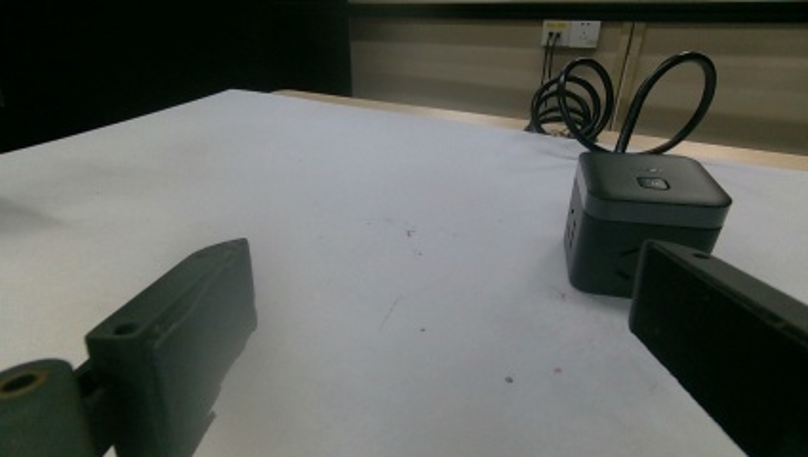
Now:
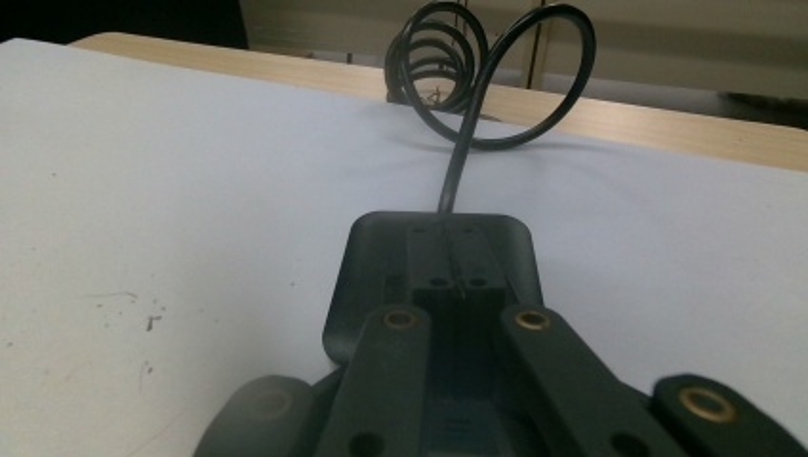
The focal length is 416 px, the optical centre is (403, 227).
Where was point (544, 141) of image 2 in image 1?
[664, 159]
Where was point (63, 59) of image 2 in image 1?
[274, 101]
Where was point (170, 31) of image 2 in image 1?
hidden
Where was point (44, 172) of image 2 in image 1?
[293, 159]
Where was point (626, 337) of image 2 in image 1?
[757, 261]
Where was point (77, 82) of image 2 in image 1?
[288, 113]
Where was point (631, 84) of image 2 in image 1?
hidden
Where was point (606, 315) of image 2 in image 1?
[739, 249]
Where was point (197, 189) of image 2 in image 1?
[407, 172]
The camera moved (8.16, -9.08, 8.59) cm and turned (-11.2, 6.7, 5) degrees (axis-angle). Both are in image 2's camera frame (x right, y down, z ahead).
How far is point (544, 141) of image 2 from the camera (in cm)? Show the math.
Same point in image 1: (664, 159)
Lens distortion: small
With the camera's turn undone = (664, 159) rotated by (11.2, -6.7, -5) degrees = (603, 58)
Shift in y = 58 - 141 = -83 px
Pixels from centre = 58 - 227 = -169 px
Depth = (focal length * move down - pixels from centre * move ahead) / shift = (416 * (-9.08) - (-169) * 8.59) / (-83) = (-3777.28 - (-1451.71)) / (-83) = -2325.57 / (-83) = 28.0 cm
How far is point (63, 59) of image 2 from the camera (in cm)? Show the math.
Same point in image 1: (274, 101)
Lens distortion: small
With the camera's turn undone = (274, 101) rotated by (11.2, -6.7, -5) degrees = (189, 13)
Shift in x = 189 - 63 = 126 px
Pixels from centre = 189 - 403 = -214 px
Depth = (focal length * move right - pixels from centre * move ahead) / shift = (416 * 8.16 - (-214) * 8.59) / 126 = (3394.56 - (-1838.26)) / 126 = 5232.82 / 126 = 41.5 cm
